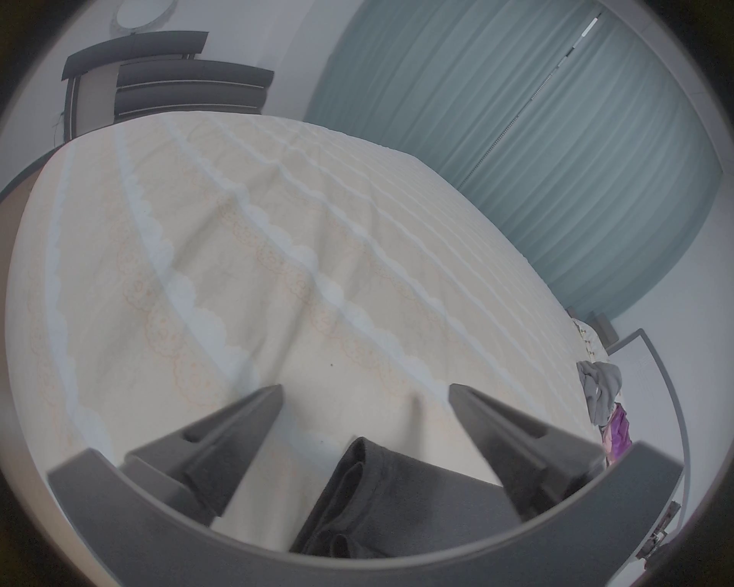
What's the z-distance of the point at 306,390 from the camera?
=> Roughly 8.9 cm from the viewpoint.
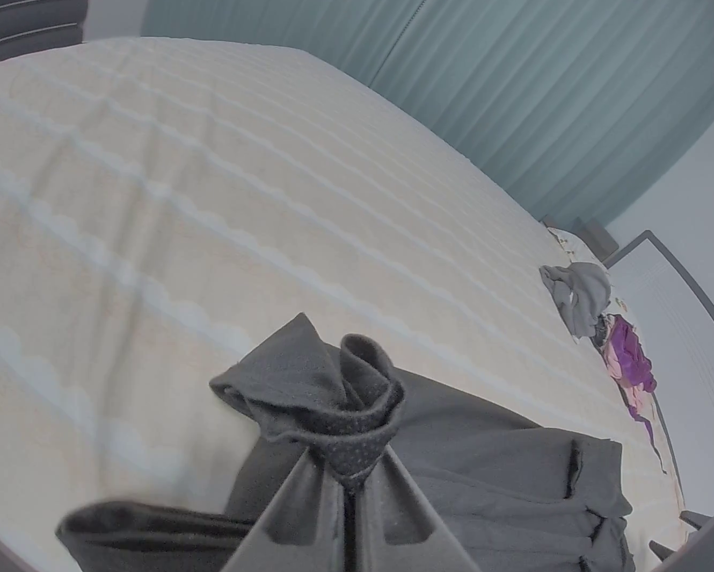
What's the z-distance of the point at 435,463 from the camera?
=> Roughly 15.0 cm from the viewpoint.
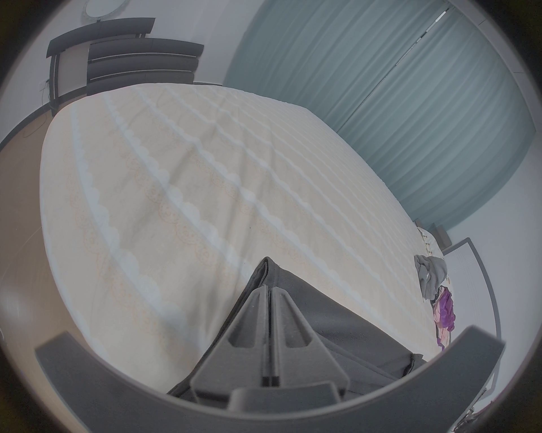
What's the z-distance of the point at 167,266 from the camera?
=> Roughly 10.4 cm from the viewpoint.
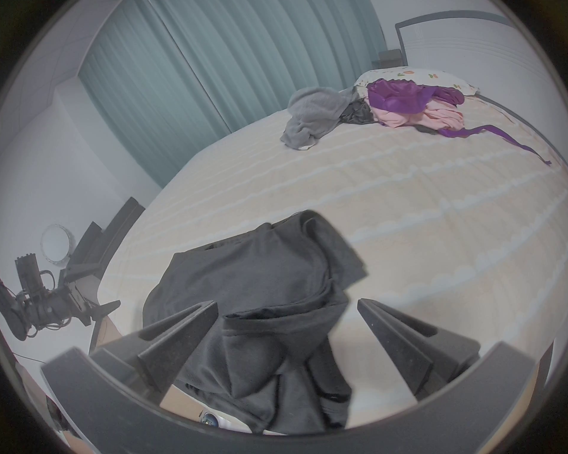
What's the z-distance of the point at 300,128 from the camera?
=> Roughly 32.9 cm from the viewpoint.
